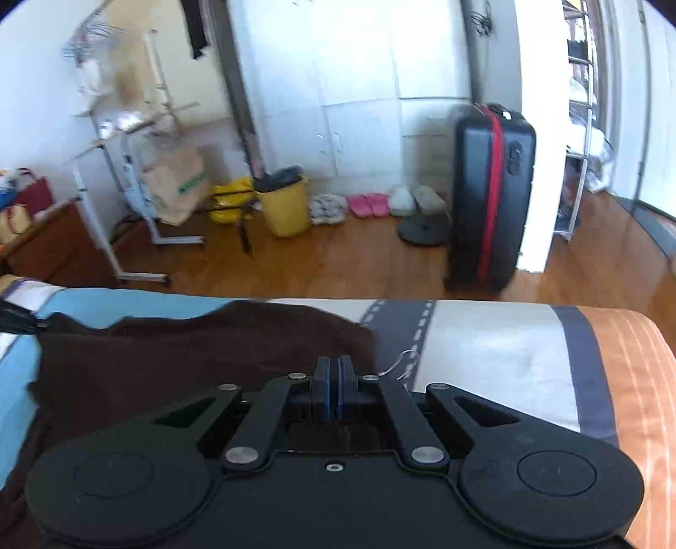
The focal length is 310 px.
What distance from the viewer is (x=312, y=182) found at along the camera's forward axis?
1.58 meters

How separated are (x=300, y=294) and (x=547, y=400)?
3.063 ft

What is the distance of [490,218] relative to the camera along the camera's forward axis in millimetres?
751

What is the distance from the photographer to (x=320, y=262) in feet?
4.00

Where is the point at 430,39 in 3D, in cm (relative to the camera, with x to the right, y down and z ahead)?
(45.4, -117.2, 105.5)

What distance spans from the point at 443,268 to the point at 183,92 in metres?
1.66

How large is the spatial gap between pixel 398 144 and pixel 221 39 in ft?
3.40

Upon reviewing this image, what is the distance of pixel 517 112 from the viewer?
0.72m

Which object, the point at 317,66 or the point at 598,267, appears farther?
the point at 317,66

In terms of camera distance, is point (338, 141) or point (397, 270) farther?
point (338, 141)

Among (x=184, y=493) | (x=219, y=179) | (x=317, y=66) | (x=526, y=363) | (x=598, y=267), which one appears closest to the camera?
(x=184, y=493)

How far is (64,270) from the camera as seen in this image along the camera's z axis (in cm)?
101.2

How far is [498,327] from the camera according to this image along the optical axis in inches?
10.56

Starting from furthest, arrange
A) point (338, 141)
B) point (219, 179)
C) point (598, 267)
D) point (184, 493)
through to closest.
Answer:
1. point (219, 179)
2. point (338, 141)
3. point (598, 267)
4. point (184, 493)

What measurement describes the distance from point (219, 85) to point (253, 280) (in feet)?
3.67

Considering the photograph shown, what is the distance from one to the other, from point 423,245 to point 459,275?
0.32m

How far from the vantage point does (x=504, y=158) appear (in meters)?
0.64

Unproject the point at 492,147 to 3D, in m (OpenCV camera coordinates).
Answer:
(0.388, -0.354, 0.633)

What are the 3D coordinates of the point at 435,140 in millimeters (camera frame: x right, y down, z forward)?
(515, -760, 1377)

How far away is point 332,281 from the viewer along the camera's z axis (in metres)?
1.11

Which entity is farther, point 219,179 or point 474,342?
point 219,179

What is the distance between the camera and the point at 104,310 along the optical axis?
1.407ft

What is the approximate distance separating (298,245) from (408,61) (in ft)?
3.34
